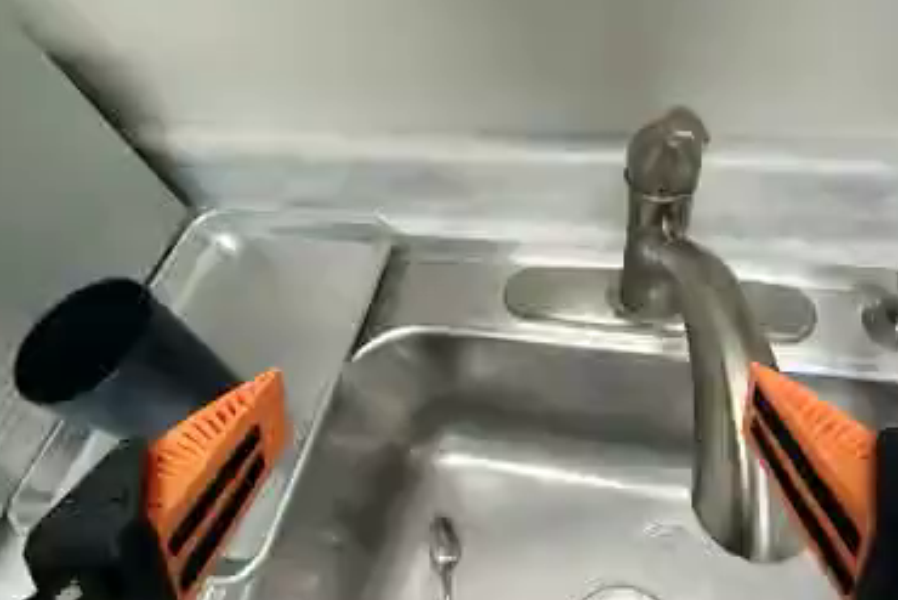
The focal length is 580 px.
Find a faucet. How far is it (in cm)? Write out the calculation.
Position in the image: (690, 285)
Endpoints: (636, 132), (765, 560)
Apparent size = √((765 - 636)² + (560 - 132)²) = 447 px
Real size ≈ 24.2 cm
Depth = focal length · real size / apparent size = 580 · 24.2 / 447 = 31.4 cm
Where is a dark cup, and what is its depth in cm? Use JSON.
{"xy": [95, 341], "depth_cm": 40.1}
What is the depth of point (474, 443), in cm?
63.9
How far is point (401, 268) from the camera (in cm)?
56.9
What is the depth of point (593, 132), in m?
0.51
